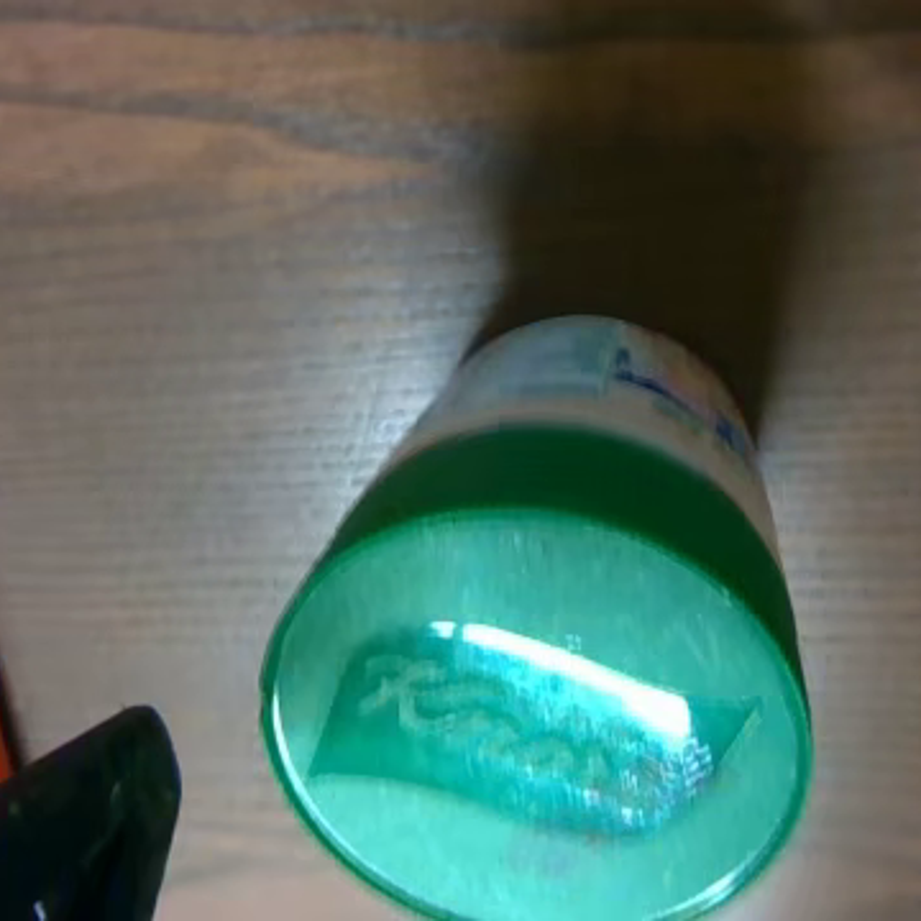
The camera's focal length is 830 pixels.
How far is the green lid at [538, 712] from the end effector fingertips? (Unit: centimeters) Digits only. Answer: 0.7
